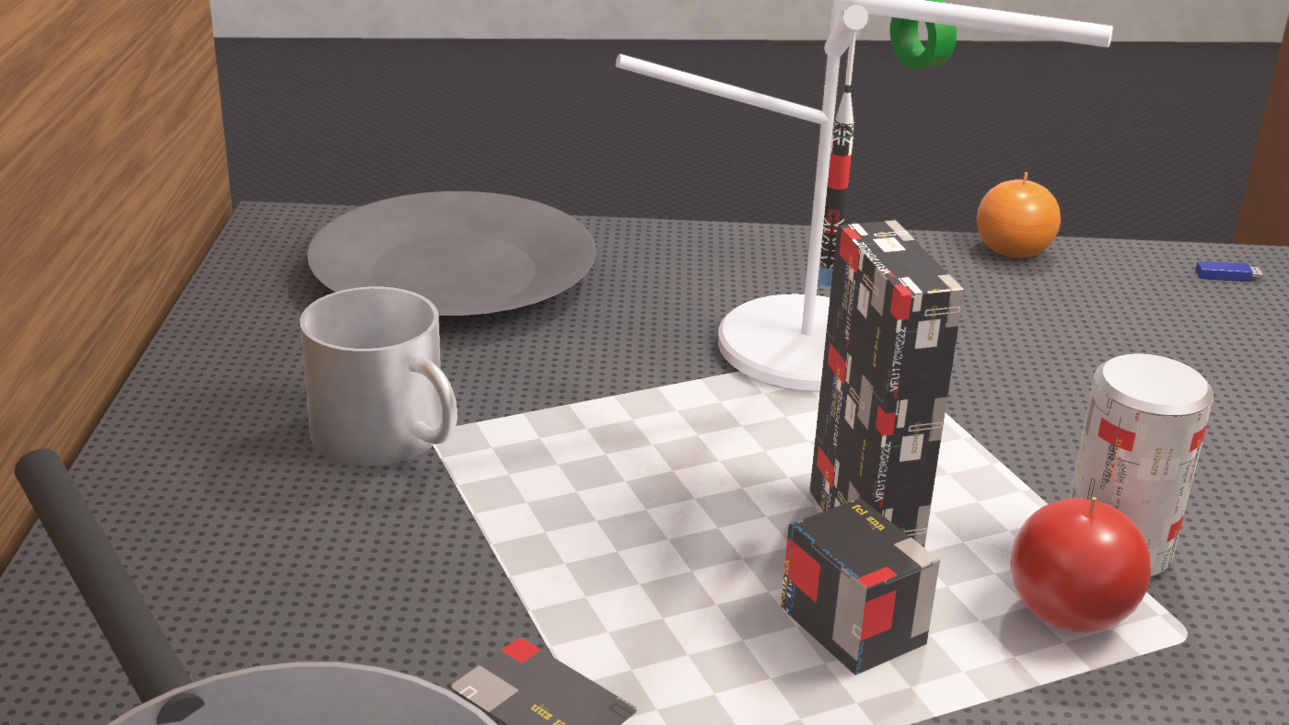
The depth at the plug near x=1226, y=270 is 127.2 cm.
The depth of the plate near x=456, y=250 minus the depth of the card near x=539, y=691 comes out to 45.3 cm.
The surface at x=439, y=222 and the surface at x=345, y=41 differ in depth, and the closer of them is the surface at x=439, y=222.
